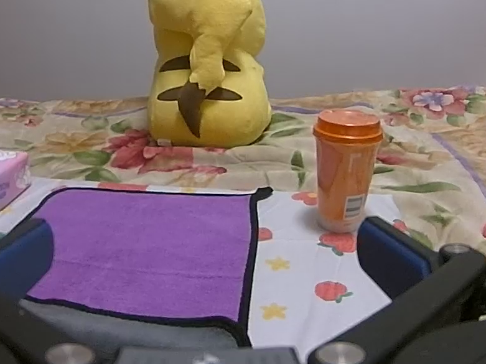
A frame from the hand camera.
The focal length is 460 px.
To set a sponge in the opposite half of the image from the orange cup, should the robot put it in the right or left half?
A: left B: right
A

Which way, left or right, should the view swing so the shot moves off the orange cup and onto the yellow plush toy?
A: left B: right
A

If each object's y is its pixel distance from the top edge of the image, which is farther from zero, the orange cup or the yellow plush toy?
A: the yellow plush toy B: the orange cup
B

